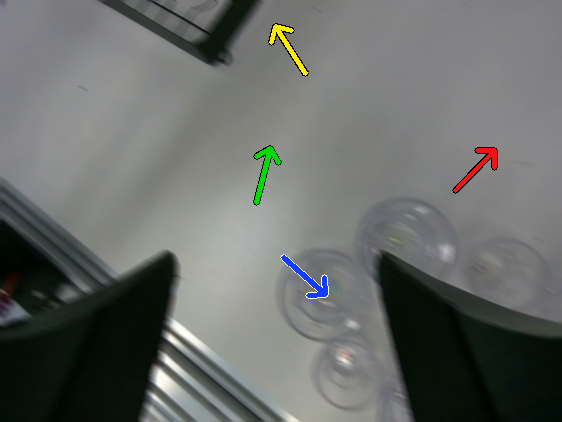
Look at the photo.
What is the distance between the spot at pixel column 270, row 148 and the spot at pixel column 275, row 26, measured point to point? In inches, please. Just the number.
6.3

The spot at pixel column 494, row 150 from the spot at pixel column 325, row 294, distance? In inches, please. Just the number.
9.6

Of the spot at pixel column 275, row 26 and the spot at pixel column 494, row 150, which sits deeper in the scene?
spot at pixel column 275, row 26

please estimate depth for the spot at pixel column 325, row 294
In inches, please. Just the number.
15.5

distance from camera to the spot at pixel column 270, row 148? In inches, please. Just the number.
16.8

